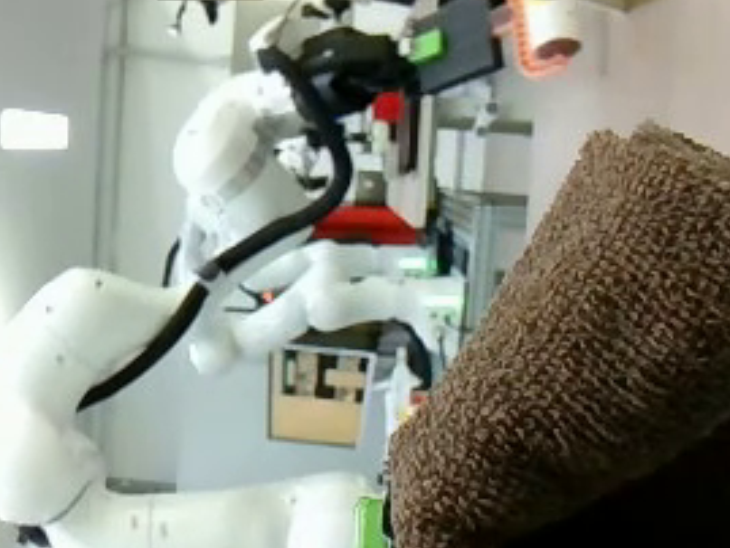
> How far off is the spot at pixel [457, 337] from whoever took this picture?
around 2411 mm
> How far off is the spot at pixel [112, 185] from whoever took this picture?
around 5987 mm
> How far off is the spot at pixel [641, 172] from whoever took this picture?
around 112 mm
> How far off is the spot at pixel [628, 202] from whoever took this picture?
around 111 mm
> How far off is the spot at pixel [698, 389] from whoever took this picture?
around 106 mm
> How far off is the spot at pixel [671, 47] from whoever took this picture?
around 666 mm
